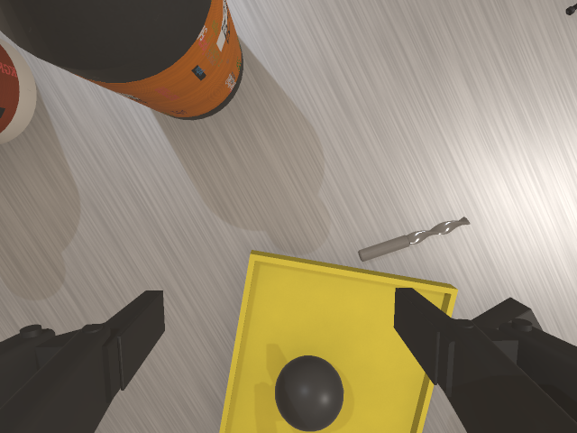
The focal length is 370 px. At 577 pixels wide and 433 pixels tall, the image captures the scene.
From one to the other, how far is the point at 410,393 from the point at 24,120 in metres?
0.304

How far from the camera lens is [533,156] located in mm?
236

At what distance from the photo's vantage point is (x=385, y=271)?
0.244 m

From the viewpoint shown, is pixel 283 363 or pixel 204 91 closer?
pixel 204 91

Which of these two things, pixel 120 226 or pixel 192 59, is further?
pixel 120 226

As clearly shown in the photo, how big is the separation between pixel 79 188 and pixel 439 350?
0.224m

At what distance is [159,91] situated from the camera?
143 millimetres

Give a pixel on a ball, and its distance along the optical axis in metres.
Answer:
(308, 393), 0.209 metres

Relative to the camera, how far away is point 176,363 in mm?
250

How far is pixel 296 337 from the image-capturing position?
0.246m

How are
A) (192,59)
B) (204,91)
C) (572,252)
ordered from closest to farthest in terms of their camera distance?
(192,59)
(204,91)
(572,252)

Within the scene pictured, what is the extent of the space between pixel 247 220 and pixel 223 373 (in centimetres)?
10.8

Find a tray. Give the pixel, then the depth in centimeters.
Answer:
(334,332), 24.6 centimeters

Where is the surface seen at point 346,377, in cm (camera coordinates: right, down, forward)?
(4.0, 11.0, 25.1)

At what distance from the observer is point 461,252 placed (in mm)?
244

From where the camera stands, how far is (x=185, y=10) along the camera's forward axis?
10.5 cm

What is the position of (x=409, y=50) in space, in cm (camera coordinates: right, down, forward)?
(7.4, -10.1, 22.5)

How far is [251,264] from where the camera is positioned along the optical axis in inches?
9.05

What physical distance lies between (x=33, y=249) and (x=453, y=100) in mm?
283
